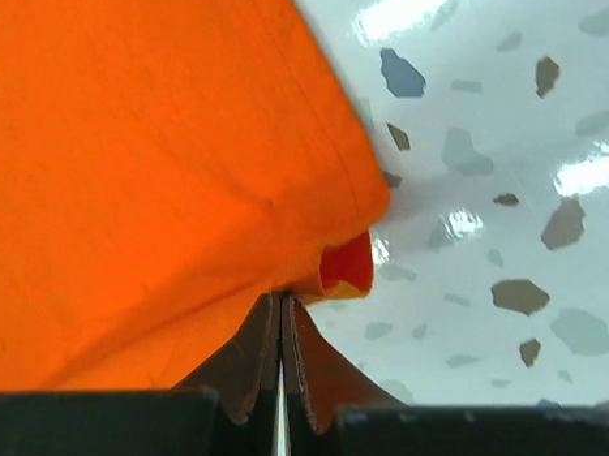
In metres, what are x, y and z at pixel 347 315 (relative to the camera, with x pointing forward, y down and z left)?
(0.238, 0.041, -0.020)

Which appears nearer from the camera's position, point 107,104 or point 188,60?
point 188,60

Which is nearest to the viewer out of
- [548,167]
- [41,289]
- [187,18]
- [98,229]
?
[548,167]

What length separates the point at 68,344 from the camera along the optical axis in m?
0.31

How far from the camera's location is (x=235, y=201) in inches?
9.20

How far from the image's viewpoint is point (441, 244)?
0.21m

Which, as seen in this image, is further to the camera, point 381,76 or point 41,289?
point 41,289

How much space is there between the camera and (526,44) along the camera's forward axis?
0.18 m

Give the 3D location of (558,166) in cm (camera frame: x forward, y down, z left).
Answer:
(18.6, -2.2, -9.1)

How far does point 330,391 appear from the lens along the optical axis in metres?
0.08

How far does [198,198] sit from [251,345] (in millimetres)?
152

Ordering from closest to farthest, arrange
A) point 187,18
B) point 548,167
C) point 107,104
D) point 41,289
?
point 548,167 → point 187,18 → point 107,104 → point 41,289

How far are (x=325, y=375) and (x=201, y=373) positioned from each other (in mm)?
21

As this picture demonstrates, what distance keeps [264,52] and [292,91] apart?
1.9 centimetres

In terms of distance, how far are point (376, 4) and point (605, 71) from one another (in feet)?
0.26

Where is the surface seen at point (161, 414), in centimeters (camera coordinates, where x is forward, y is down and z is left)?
(3.2, 1.2, 0.9)

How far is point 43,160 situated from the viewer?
26.4 centimetres

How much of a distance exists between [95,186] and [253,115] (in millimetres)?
99

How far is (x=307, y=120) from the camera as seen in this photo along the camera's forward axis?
0.687ft

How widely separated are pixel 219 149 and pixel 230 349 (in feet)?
0.47

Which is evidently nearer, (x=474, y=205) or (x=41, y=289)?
(x=474, y=205)

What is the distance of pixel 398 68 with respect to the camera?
193 mm

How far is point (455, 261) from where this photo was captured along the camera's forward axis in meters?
0.21
